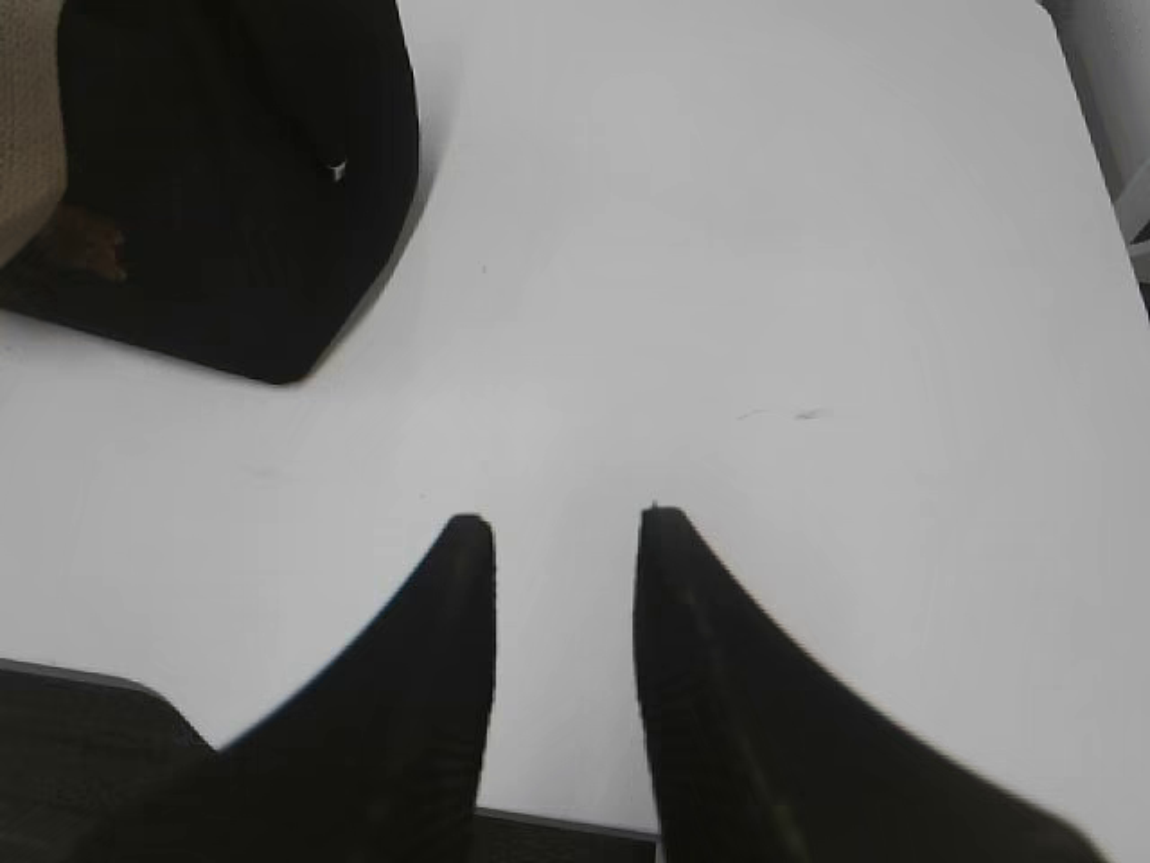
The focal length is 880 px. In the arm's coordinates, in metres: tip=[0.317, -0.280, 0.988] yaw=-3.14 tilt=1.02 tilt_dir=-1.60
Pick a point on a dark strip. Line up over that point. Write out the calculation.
Dark strip: at (559, 833)
Spot straight below the gripper: (527, 839)
Error right in the picture ~ 0.011 m
Error up in the picture ~ 0.002 m
Picture right, in the arm's axes = (cos(yaw), sin(yaw)) = (cos(-3.14), sin(-3.14)) = (-1.000, -0.002)
Picture up, in the arm's axes = (-sin(yaw), cos(yaw)) = (0.002, -1.000)
Move = error right * picture right + error up * picture up = 0.011 * (-1.000, -0.002) + 0.002 * (0.002, -1.000) = (-0.011, -0.002) m
Goal = tip + move = (0.317, -0.280) + (-0.011, -0.002) = (0.306, -0.282) m
Distance to move = sqrt((-0.011)**2 + (-0.002)**2) = 0.011 m
Lined up already (within 0.02 m)? 0.011 < 0.02, so yes
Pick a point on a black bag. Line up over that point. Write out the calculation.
Black bag: at (236, 180)
Spot straight below the gripper: (527, 839)
Error right in the picture ~ -0.117 m
Error up in the picture ~ 0.212 m
Picture right, in the arm's axes = (cos(yaw), sin(yaw)) = (cos(-3.14), sin(-3.14)) = (-1.000, -0.002)
Picture up, in the arm's axes = (-sin(yaw), cos(yaw)) = (0.002, -1.000)
Move = error right * picture right + error up * picture up = -0.117 * (-1.000, -0.002) + 0.212 * (0.002, -1.000) = (0.117, -0.212) m
Goal = tip + move = (0.317, -0.280) + (0.117, -0.212) = (0.434, -0.492) m
Distance to move = sqrt(0.117**2 + (-0.212)**2) = 0.242 m
Lined up already (within 0.02 m)? 0.242 >= 0.02, so no
